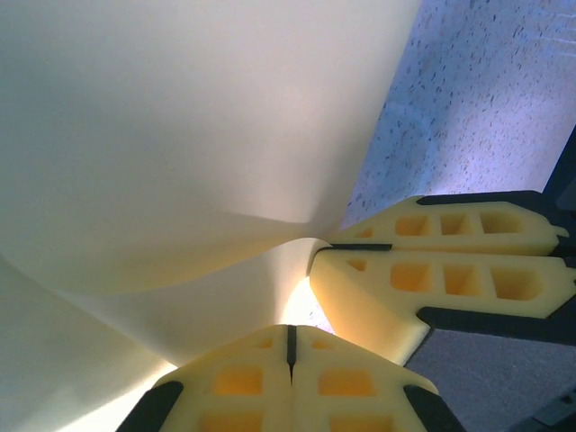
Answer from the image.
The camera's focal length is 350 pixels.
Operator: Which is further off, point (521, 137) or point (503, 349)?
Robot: point (521, 137)
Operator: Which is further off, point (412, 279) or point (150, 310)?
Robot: point (412, 279)
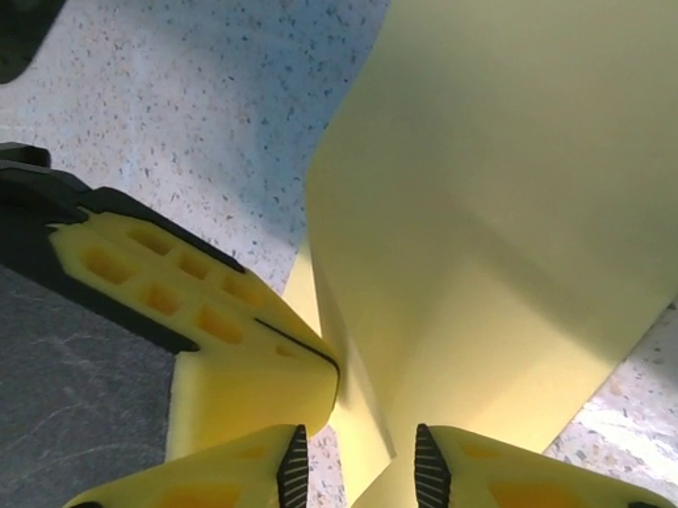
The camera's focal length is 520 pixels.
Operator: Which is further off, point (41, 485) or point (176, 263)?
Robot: point (176, 263)
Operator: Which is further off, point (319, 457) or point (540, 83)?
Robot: point (319, 457)
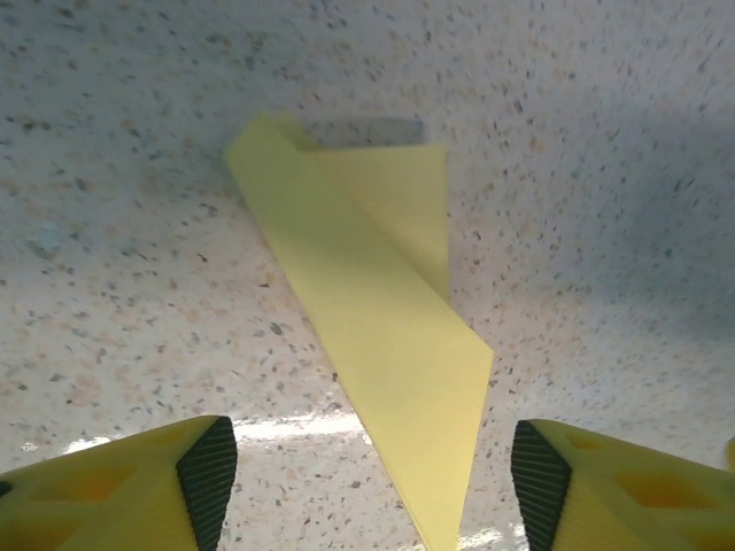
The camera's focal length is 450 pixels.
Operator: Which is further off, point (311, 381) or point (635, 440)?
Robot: point (635, 440)
